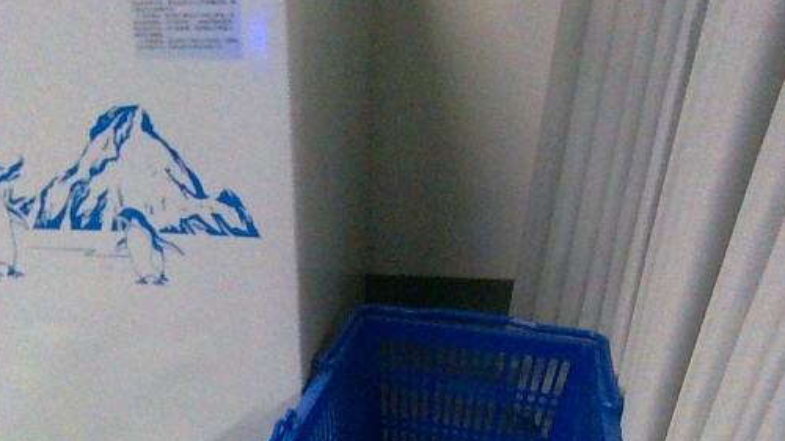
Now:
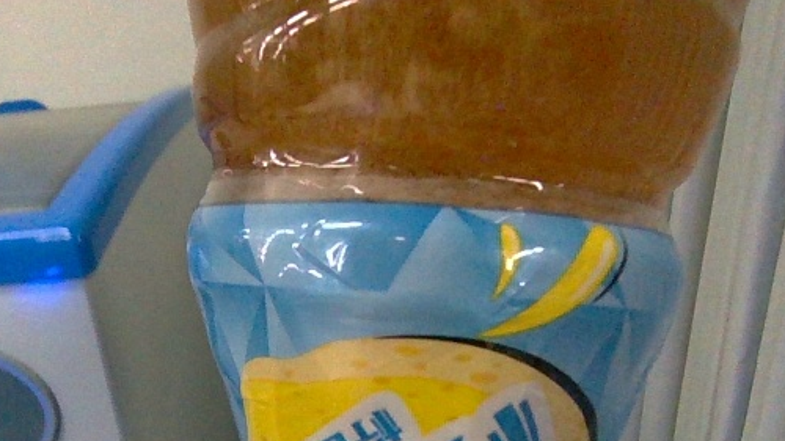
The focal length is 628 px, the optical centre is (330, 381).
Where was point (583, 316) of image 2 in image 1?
moved
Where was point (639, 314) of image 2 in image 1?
moved
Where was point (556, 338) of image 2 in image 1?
out of view
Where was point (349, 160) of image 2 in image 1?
out of view
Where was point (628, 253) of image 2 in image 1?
out of view
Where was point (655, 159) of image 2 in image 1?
moved
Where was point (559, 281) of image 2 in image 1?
out of view
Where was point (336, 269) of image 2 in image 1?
out of view
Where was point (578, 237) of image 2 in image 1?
out of view
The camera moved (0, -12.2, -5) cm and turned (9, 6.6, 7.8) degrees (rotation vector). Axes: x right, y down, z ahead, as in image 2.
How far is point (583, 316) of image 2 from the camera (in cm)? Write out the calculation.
Same point in image 1: it moved, so can't triangulate
Estimated depth ≈ 6.2 cm
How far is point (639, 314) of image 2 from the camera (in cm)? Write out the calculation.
Same point in image 1: it moved, so can't triangulate
Estimated depth ≈ 6.5 cm
